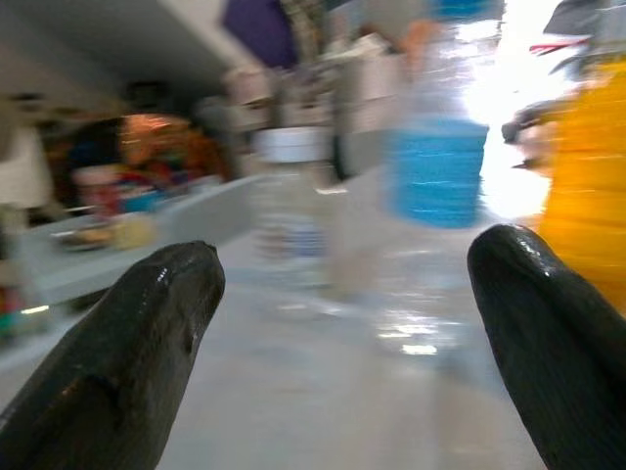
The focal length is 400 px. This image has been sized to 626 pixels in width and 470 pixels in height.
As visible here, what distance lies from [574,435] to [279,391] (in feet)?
0.642

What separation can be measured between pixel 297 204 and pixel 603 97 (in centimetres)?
17.2

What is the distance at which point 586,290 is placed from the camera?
0.220ft

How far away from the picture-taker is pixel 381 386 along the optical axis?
241mm

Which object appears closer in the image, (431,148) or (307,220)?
(431,148)

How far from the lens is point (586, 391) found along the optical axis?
2.39 inches

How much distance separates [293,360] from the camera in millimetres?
262

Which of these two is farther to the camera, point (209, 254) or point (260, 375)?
point (260, 375)

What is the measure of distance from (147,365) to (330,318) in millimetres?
241

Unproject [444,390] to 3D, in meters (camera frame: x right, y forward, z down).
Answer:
(0.079, 0.238, 0.095)

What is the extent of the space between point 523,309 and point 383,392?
18.0cm

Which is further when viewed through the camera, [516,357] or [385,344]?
[385,344]

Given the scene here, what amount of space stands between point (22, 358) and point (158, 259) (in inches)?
10.52

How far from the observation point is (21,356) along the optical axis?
27.2cm

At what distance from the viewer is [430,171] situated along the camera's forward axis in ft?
0.695

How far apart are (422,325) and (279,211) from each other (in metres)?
0.120

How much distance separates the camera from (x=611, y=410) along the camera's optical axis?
0.058 m

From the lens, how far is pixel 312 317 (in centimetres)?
29.3

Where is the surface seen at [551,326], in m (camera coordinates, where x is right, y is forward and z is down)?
(0.041, 0.067, 0.016)

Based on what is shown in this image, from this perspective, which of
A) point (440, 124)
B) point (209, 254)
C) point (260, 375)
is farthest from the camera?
point (260, 375)

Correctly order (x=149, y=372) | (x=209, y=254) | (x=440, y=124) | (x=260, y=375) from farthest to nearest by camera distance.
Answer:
(x=260, y=375), (x=440, y=124), (x=209, y=254), (x=149, y=372)

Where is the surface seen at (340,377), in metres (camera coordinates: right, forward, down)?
(0.018, 0.248, 0.090)

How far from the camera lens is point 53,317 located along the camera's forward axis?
3.100 ft
